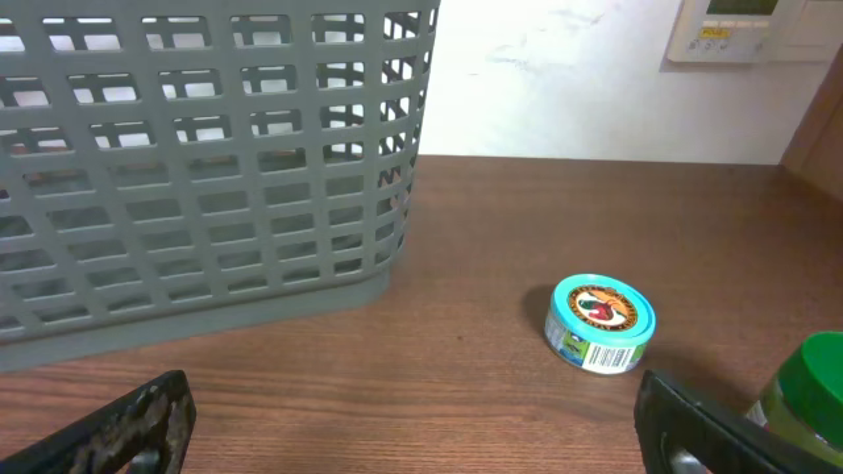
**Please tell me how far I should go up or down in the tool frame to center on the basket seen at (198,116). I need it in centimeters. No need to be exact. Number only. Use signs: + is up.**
+4

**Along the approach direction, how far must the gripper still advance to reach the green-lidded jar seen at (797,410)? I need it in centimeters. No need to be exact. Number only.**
9

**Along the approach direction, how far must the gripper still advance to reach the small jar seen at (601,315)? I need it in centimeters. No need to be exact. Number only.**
19

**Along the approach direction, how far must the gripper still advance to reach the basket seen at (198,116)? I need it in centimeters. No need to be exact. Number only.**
14

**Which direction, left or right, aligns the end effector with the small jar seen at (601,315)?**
right

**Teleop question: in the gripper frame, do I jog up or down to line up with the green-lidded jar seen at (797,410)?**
down

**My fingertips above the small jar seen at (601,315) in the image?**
no

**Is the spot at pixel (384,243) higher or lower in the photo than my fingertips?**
higher

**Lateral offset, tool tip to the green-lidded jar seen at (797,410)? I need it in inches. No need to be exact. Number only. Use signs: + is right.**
+7

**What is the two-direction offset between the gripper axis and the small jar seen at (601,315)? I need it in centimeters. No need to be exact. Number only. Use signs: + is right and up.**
+13, -11

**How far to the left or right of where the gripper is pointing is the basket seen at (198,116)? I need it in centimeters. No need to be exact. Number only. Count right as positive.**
-11

